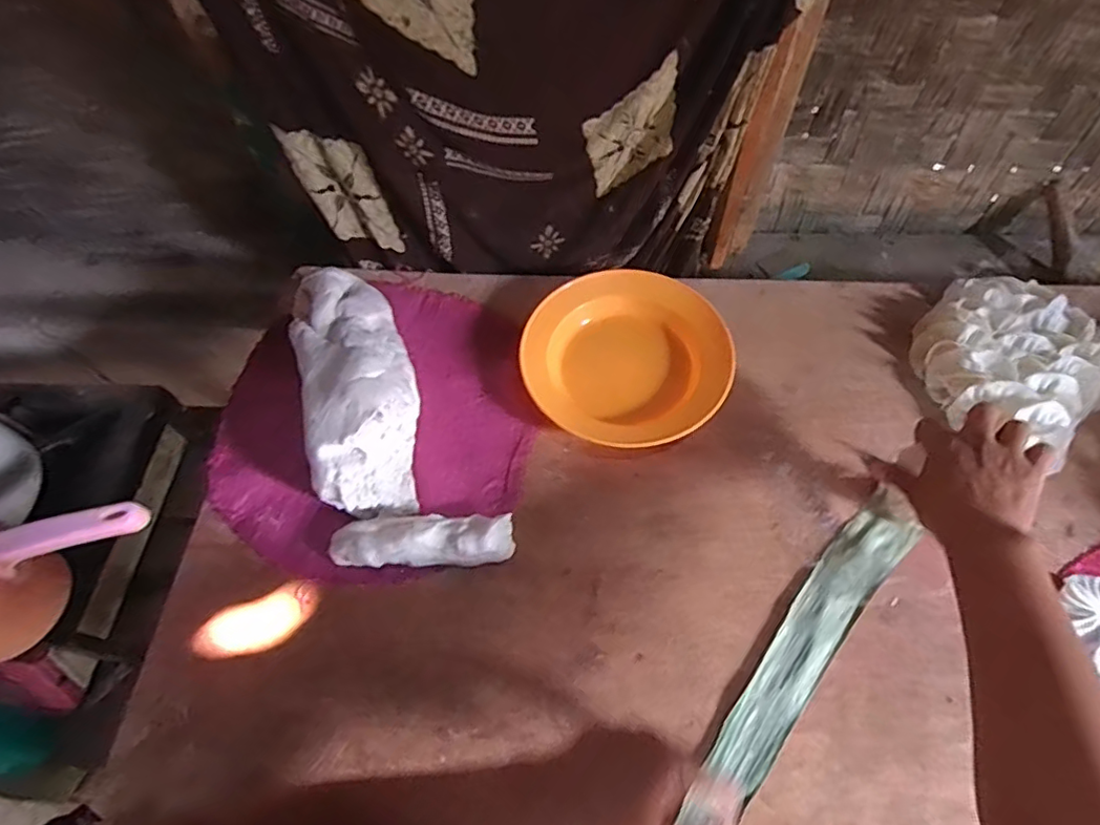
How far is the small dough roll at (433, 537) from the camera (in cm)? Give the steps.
Endpoints: (329, 543), (514, 539)
True span: about 17.0 cm
Apparent span = sqrt((514 - 329)^2 + (543 - 539)^2) = 185 px
Focal length: about 610 px
Depth = focal length * true span / apparent span = 610 * 17.0 / 185 = 56.1 cm
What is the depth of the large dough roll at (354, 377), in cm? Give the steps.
Endpoints: (341, 269), (375, 515)
True span: about 25.2 cm
Apparent span = sqrt((375 - 341)^2 + (515 - 269)^2) = 248 px
Depth = focal length * true span / apparent span = 610 * 25.2 / 248 = 62.0 cm
